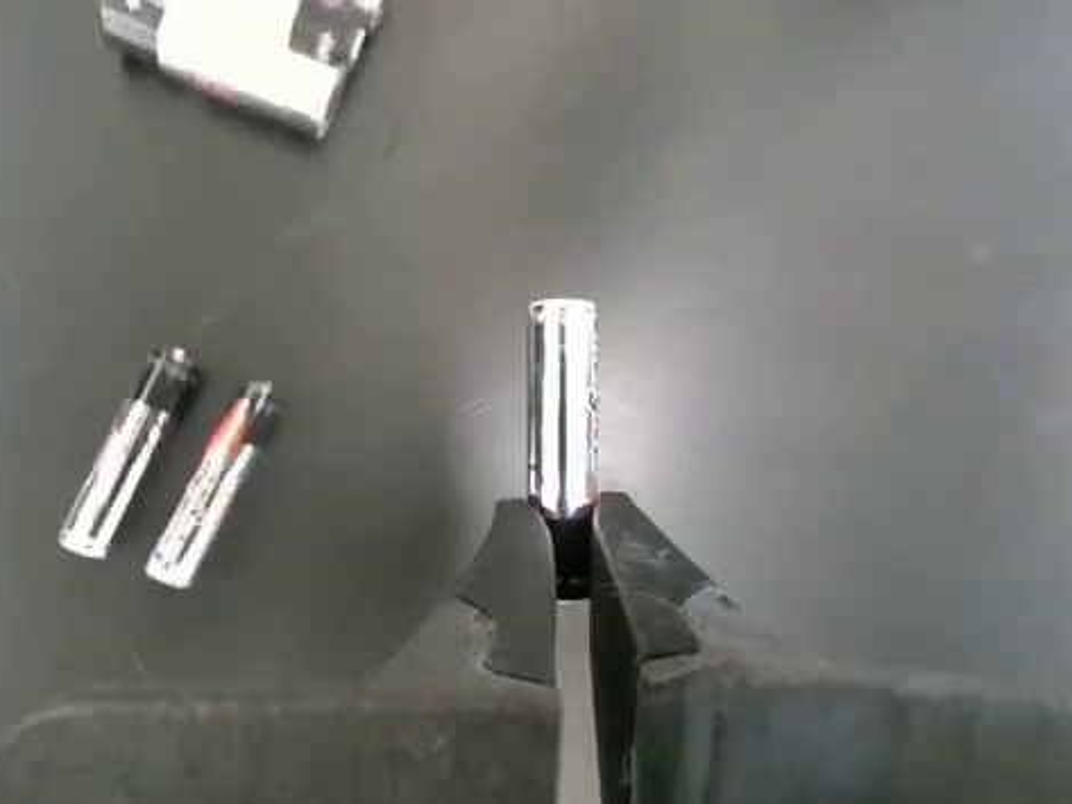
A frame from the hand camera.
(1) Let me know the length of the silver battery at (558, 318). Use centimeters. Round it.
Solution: roughly 3cm
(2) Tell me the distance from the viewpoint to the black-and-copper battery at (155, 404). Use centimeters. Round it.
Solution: roughly 15cm
